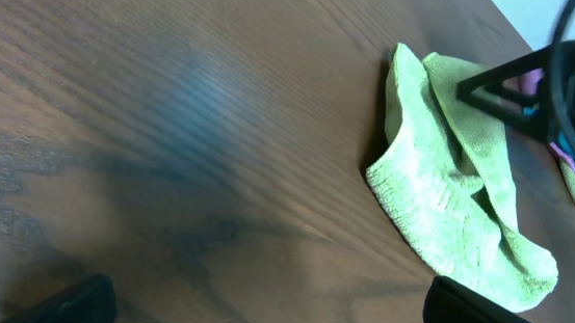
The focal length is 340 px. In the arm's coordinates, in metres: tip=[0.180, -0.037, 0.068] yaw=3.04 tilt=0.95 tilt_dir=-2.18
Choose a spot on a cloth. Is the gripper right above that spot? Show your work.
Cloth: pixel (441, 182)
Spot straight below the gripper: (166, 290)
Offset right in the image: about 0.222 m
Offset up in the image: about 0.090 m
Image right, in the arm's axes = (cos(yaw), sin(yaw)) = (cos(3.04), sin(3.04)) = (-0.995, 0.101)
Image up, in the arm's axes = (-sin(yaw), cos(yaw)) = (-0.101, -0.995)
Move = offset right * image right + offset up * image up = 0.222 * (-0.995, 0.101) + 0.090 * (-0.101, -0.995) = (-0.230, -0.067) m
Goal = tip + move = (0.180, -0.037) + (-0.230, -0.067) = (-0.050, -0.104) m
Length of the move = sqrt((-0.230)^2 + (-0.067)^2) = 0.240 m
Lined up (within 0.02 m)? 0.240 >= 0.02, so no
